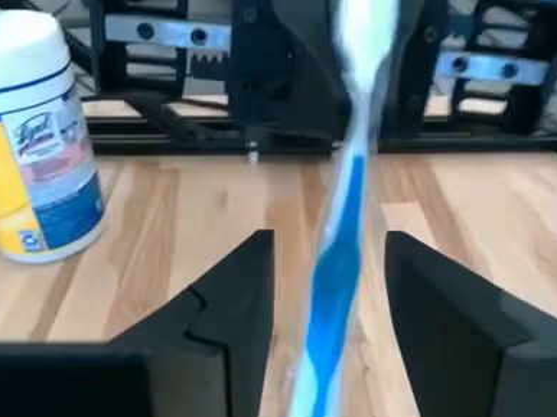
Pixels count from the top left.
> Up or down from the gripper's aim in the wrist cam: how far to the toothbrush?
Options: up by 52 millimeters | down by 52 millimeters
up by 52 millimeters
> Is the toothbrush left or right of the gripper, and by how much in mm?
right by 10 millimeters
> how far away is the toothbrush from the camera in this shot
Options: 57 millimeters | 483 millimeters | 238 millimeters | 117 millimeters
117 millimeters
